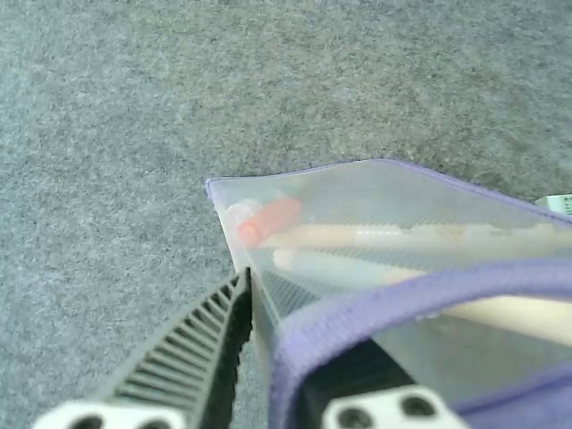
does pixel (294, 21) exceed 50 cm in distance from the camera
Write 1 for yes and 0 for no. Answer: 0
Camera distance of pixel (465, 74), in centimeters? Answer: The camera is 30.6 cm from pixel (465, 74).
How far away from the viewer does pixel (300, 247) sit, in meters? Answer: Pixel (300, 247) sits about 0.262 m away.
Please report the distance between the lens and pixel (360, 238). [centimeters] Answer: Its depth is about 26.3 cm.
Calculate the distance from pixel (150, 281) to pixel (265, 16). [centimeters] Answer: Estimated: 22.3 cm.
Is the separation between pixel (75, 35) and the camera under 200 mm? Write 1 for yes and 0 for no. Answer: 0
